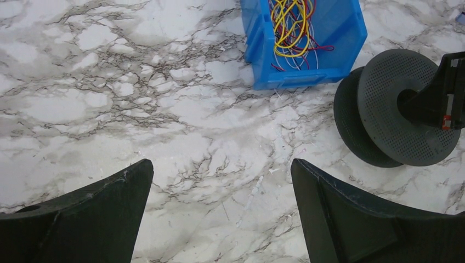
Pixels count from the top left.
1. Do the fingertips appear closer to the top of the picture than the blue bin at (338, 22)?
Nope
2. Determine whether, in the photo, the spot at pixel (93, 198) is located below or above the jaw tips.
Below
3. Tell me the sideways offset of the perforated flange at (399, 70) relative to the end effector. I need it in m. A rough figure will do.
Right 0.29 m
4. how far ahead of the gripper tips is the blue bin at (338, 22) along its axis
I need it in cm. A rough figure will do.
29 cm
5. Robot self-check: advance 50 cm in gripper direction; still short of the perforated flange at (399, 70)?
Nope
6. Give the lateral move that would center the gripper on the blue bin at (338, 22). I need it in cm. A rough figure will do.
Right 17 cm
